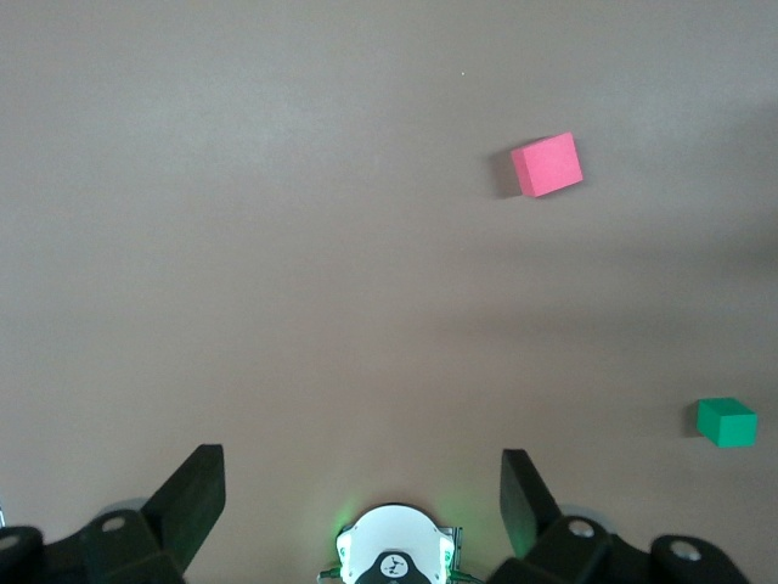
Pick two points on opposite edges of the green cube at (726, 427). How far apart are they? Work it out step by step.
Real size ≈ 7.0 cm
Endpoints: (726, 398), (726, 447)
Size in the image = 447 - 398 = 49 px
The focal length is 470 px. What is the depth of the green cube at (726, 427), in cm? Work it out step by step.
Depth = focal length · real size / size in the image = 470 · 7.0 / 49 = 67.1 cm
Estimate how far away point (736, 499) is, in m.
0.730
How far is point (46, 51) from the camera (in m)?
0.587
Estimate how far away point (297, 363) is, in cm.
68.7
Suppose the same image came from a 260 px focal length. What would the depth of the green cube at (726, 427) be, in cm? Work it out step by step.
Depth = focal length · real size / size in the image = 260 · 7.0 / 49 = 37.1 cm
